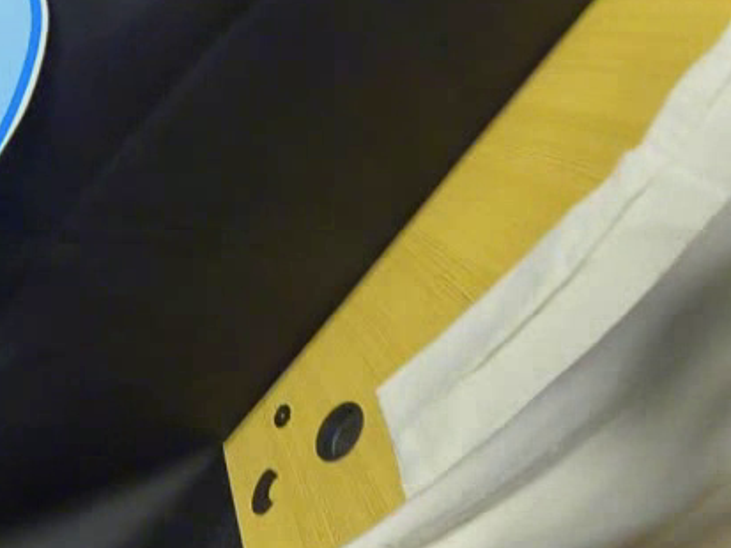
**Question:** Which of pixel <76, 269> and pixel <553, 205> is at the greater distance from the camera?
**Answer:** Pixel <553, 205>

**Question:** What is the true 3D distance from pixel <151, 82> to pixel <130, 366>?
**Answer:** 25.4 centimetres

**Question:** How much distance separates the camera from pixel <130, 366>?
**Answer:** 42.2 centimetres

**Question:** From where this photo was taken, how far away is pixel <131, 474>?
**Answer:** 48.4 centimetres

